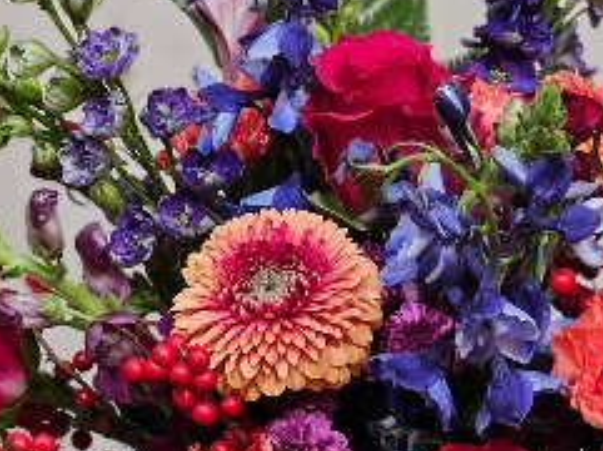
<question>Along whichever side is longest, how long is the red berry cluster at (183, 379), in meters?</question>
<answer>Approximately 0.046 m.</answer>
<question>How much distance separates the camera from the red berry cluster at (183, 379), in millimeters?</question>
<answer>The red berry cluster at (183, 379) sits about 1053 mm away.</answer>
